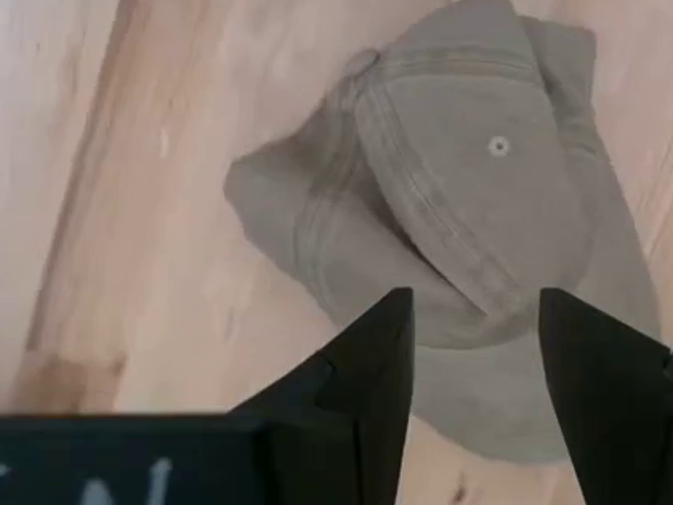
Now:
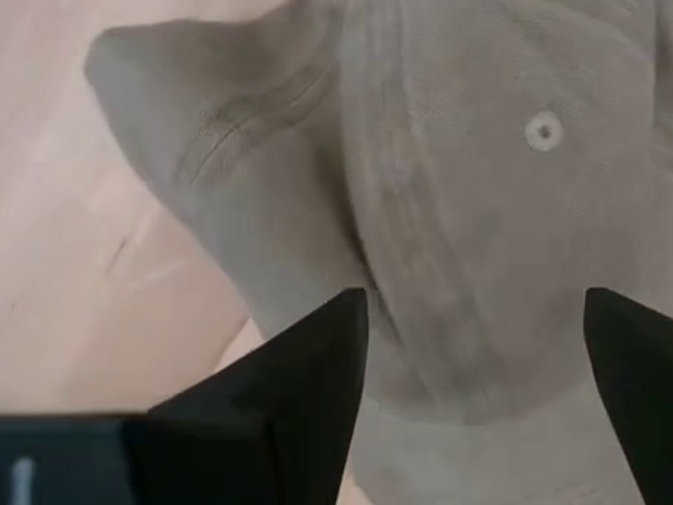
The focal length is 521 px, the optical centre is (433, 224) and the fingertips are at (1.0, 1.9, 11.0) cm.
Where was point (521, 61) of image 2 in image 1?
[473, 112]
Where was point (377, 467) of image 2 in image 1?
[453, 399]
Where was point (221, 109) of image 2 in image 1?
[312, 187]
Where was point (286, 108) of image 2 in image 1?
[338, 179]
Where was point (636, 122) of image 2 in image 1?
[548, 127]
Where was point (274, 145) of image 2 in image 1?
[344, 201]
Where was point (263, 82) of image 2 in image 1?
[318, 168]
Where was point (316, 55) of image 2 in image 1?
[341, 143]
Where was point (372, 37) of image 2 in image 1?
[378, 121]
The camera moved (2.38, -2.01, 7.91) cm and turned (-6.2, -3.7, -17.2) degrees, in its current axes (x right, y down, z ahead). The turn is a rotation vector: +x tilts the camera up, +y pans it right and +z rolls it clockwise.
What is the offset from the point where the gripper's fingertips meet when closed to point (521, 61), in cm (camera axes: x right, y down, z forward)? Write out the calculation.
In image 1: (473, 112)
Lens distortion: small
Corrected for the turn = (473, 112) rotated by (6.2, 3.7, 17.2) degrees = (549, 74)
Shift in x = 549 - 521 = 28 px
Pixels from centre = 549 - 433 = 116 px
Depth = (focal length * move right - pixels from centre * move ahead) / shift = (521 * 2.38 - 116 * 7.91) / 28 = (1239.98 - 917.56) / 28 = 322.42 / 28 = 11.5 cm
Right of the camera = (x - centre x) * depth / focal length = (521 - 433) * 11.5 / 521 = 1.9 cm
Down from the camera = (y - centre y) * depth / focal length = (61 - 224) * 11.5 / 521 = -3.6 cm
From the fingertips = (right, down, depth) - fingertips = (1.9, -3.6, 11.5) - (1.0, 1.9, 11.0) = (0.9, -5.5, 0.5) cm
Between the fingers? no
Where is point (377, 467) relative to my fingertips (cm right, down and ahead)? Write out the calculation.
In image 1: (453, 399)
Lens distortion: small
Corrected for the turn = (453, 399) rotated by (6.2, 3.7, 17.2) degrees = (442, 342)
Shift in y = 342 - 467 = -125 px
Pixels from centre = 342 - 224 = 118 px
Depth = (focal length * move down - pixels from centre * move ahead) / shift = (521 * (-2.01) - 118 * 7.91) / (-125) = (-1047.21 - 933.38) / (-125) = -1980.59 / (-125) = 15.8 cm
Right of the camera = (x - centre x) * depth / focal length = (377 - 433) * 15.8 / 521 = -1.7 cm
Down from the camera = (y - centre y) * depth / focal length = (467 - 224) * 15.8 / 521 = 7.4 cm
From the fingertips = (right, down, depth) - fingertips = (-1.7, 7.4, 15.8) - (1.0, 1.9, 11.0) = (-2.7, 5.5, 4.8) cm
Between the fingers? no
